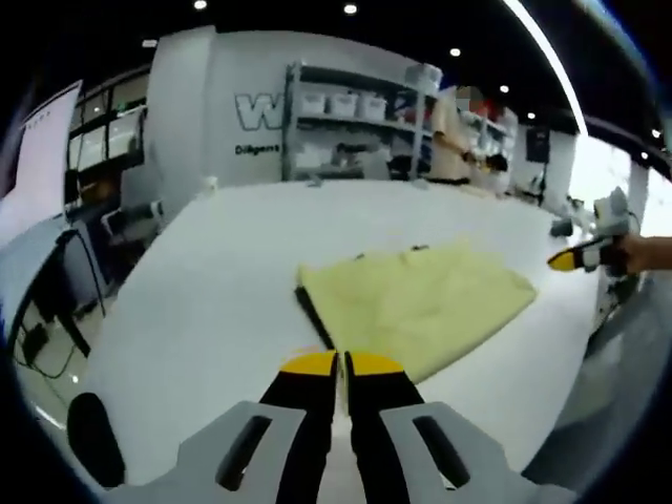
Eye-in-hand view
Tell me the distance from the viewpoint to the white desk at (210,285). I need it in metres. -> 0.288 m
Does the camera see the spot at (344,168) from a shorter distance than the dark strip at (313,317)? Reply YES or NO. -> NO
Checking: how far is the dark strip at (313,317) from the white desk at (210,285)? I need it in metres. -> 0.168 m
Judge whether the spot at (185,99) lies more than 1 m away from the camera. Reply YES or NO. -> YES
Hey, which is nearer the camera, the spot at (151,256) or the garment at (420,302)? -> the garment at (420,302)
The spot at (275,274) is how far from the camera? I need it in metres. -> 0.326 m
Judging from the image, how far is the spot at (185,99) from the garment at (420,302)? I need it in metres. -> 2.677 m
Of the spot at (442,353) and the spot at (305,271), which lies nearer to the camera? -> the spot at (442,353)
